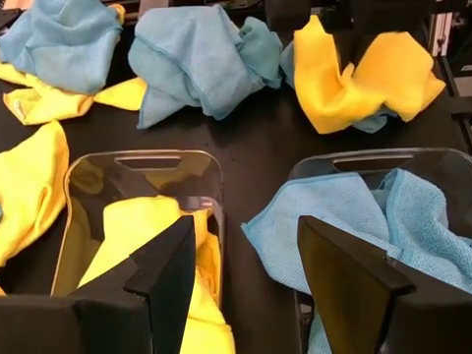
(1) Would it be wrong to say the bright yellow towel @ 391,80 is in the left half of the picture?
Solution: Yes
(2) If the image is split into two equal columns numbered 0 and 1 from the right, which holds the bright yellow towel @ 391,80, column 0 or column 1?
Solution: Column 0
